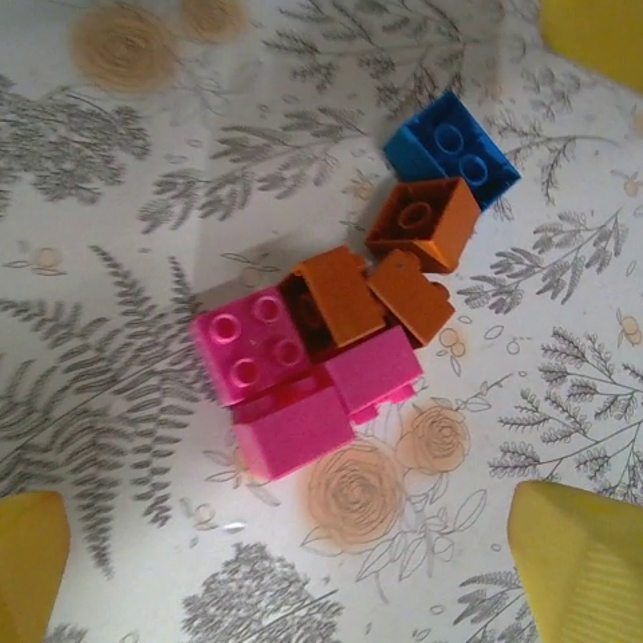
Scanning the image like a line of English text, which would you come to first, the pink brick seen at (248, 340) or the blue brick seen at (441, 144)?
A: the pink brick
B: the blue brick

A

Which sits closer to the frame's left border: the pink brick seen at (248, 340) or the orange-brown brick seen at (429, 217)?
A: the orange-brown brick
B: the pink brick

B

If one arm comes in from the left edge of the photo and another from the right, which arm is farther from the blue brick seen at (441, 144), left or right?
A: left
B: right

A

